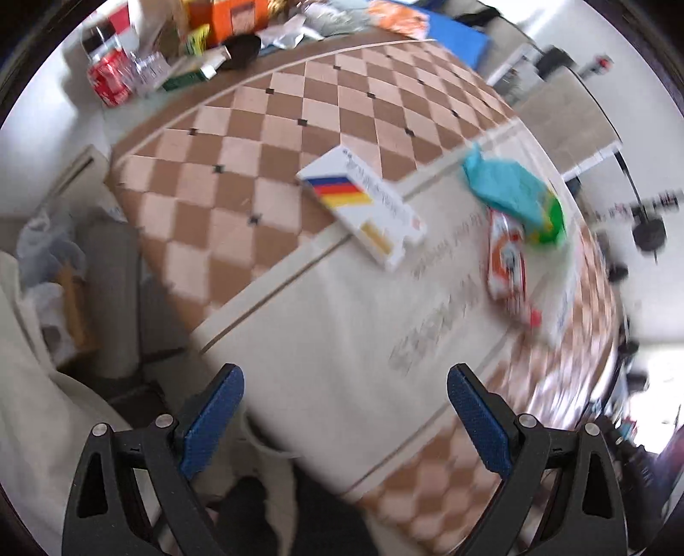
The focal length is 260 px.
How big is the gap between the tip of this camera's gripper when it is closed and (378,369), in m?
0.139

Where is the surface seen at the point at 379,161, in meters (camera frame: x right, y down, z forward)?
(0.044, -0.158, 0.293)

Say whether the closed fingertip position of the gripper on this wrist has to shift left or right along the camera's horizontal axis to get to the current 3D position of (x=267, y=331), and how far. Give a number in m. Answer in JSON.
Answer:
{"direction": "left", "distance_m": 0.072}

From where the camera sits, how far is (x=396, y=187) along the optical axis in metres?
0.291

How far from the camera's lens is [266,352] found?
238 mm

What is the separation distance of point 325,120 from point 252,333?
27.3cm

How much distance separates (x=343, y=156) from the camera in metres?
0.282

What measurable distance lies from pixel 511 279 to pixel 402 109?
0.289 m

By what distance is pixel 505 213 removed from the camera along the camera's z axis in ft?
1.021

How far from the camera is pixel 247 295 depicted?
0.793ft

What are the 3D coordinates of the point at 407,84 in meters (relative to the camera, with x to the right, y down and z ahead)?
(0.108, -0.347, 0.333)

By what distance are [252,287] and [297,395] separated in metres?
0.113

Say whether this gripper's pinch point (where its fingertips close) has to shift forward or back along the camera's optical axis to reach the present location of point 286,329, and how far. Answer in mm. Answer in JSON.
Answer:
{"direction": "forward", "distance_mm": 114}

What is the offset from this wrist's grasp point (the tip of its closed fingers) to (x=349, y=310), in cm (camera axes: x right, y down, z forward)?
(0.6, -1.5, 12.9)

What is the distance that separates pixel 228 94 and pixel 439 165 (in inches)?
12.48

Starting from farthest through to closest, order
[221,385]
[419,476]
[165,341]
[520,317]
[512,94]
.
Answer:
1. [512,94]
2. [165,341]
3. [520,317]
4. [419,476]
5. [221,385]

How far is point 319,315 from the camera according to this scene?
0.831 ft

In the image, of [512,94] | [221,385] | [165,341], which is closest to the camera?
[221,385]

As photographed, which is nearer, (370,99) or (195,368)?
(370,99)

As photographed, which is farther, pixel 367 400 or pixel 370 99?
pixel 370 99

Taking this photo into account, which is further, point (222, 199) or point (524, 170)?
point (524, 170)

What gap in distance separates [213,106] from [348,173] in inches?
8.67

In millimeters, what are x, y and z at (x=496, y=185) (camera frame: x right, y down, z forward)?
(219, -149, 308)

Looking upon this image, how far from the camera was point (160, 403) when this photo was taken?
2.467 ft

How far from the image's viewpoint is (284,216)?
26.0 centimetres

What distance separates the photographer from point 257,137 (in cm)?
26.7

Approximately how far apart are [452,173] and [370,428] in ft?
1.100
